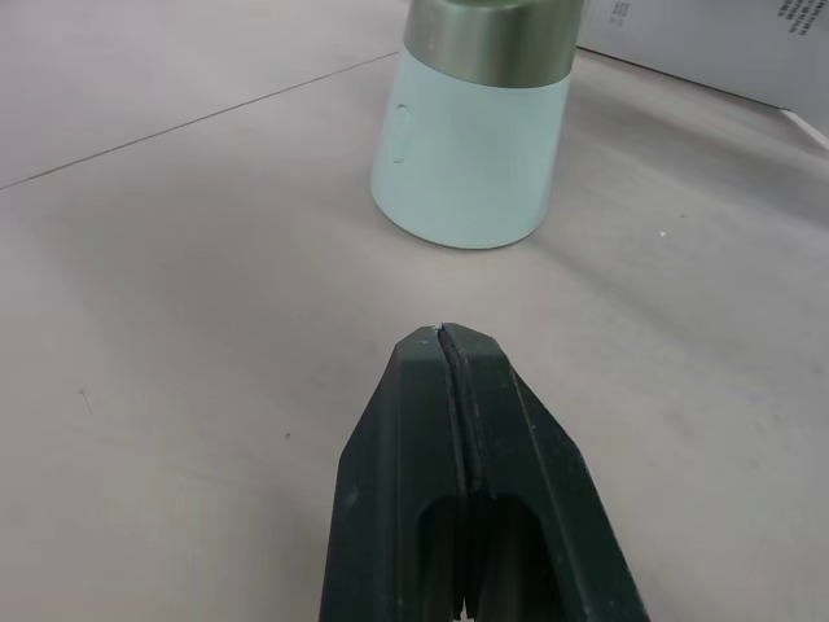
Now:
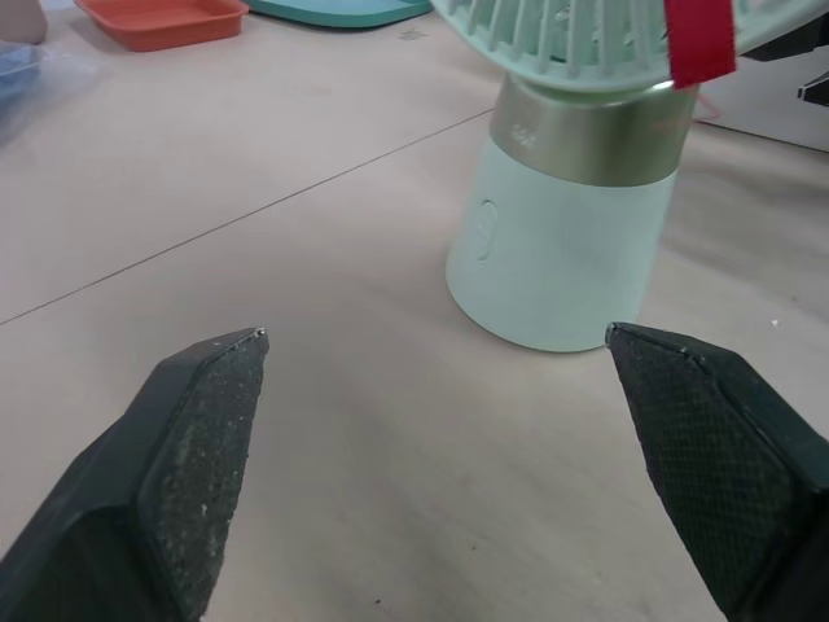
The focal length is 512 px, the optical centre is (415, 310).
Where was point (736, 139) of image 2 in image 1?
[656, 81]
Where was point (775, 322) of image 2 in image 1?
[663, 233]
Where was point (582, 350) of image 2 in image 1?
[490, 247]
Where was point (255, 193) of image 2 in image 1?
[191, 107]
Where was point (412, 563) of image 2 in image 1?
[324, 407]
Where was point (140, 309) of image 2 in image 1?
[74, 205]
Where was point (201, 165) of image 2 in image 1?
[136, 78]
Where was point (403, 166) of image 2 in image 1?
[340, 89]
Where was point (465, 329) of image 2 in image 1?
[387, 230]
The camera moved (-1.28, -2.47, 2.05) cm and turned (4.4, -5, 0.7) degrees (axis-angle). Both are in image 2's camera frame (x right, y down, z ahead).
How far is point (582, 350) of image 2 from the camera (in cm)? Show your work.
Same point in image 1: (490, 247)
Lens distortion: small
Corrected for the turn = (490, 247) rotated by (-4.4, 5, -0.7) degrees = (535, 285)
Parallax in y = 285 - 350 = -65 px
Pixels from centre = 285 - 310 = -25 px
Depth = (focal length × move down - pixels from centre × move ahead) / parallax = (512 × (-2.47) - (-25) × 2.05) / (-65) = (-1264.64 - (-51.25)) / (-65) = -1213.39 / (-65) = 18.7 cm
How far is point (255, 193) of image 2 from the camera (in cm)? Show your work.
Same point in image 1: (191, 107)
Lens distortion: small
Corrected for the turn = (191, 107) rotated by (-4.4, 5, -0.7) degrees = (245, 159)
Parallax in y = 159 - 193 = -34 px
Pixels from centre = 159 - 310 = -151 px
Depth = (focal length × move down - pixels from centre × move ahead) / parallax = (512 × (-2.47) - (-151) × 2.05) / (-34) = (-1264.64 - (-309.55)) / (-34) = -955.09 / (-34) = 28.1 cm
